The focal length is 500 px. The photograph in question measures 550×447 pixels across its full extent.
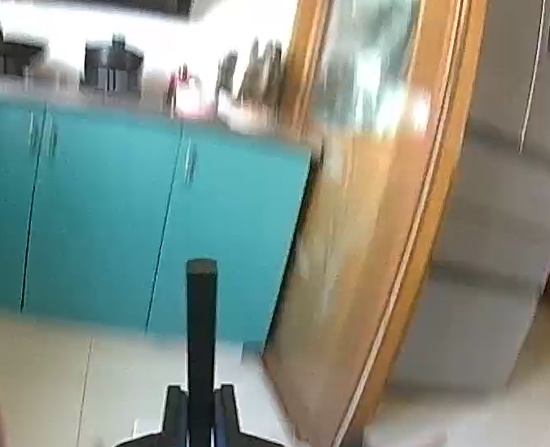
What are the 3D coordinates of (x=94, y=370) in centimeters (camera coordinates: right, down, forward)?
(-54.6, 44.7, 141.2)

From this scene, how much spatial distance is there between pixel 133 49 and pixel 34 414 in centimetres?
121.9

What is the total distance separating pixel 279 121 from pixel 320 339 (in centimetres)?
96.6

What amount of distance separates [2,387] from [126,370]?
41.4 cm

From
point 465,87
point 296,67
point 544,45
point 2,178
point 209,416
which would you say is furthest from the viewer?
point 296,67

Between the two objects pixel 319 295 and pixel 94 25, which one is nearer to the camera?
pixel 319 295

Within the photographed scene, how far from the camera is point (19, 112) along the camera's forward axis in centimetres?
131.7

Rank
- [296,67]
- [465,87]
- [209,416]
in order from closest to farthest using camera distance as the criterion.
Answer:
[209,416] < [465,87] < [296,67]

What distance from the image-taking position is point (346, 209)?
140.1 cm

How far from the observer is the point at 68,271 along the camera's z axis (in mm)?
1482

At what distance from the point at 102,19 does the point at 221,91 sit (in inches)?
21.64

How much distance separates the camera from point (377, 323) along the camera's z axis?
3.675ft

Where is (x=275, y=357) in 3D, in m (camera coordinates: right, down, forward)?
(0.005, 0.456, 1.667)

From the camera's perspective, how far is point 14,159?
1.345 meters

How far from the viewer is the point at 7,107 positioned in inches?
51.21

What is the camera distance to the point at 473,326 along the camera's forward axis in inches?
68.95

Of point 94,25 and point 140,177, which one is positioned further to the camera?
point 94,25

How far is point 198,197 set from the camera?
154.1cm

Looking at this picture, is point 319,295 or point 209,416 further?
point 319,295

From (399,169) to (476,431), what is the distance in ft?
3.620

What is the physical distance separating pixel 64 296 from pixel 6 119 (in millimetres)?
601

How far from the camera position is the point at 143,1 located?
171.7 cm

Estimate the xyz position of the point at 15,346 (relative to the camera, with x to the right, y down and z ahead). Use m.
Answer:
(-0.807, 0.377, 1.377)
